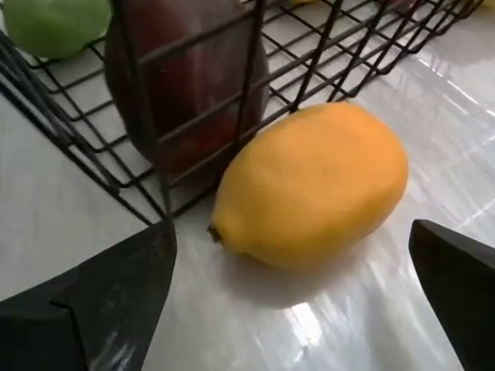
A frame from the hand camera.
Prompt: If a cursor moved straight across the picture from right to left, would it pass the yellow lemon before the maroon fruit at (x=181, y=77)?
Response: Yes

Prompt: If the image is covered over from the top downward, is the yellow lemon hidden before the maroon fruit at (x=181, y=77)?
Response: No

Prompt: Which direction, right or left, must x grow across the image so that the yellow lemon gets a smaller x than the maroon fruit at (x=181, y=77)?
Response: Left

